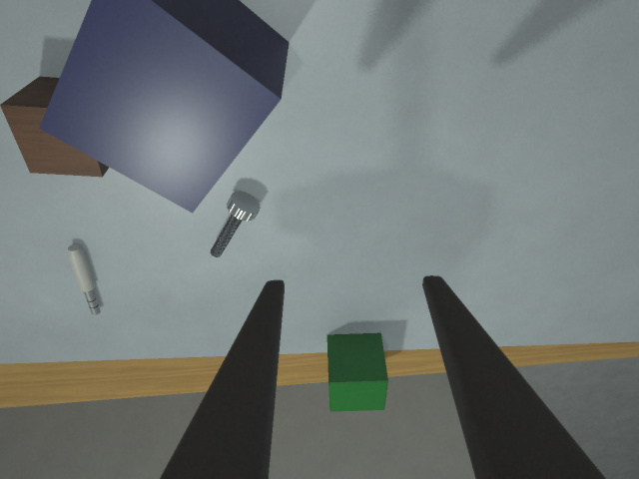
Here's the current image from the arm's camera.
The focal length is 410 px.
Compare the cube seen at x=40, y=143 with the bolt seen at x=240, y=212: which one is closer to the camera?
A. the bolt B. the cube
=> B
Compare the block seen at x=168, y=90 with the plug seen at x=83, y=276: which one is closer to the camera?
A. the block B. the plug
=> A
Compare the surface at x=289, y=15 with the surface at x=406, y=125: which one is closer to the camera?
A. the surface at x=406, y=125 B. the surface at x=289, y=15
=> B
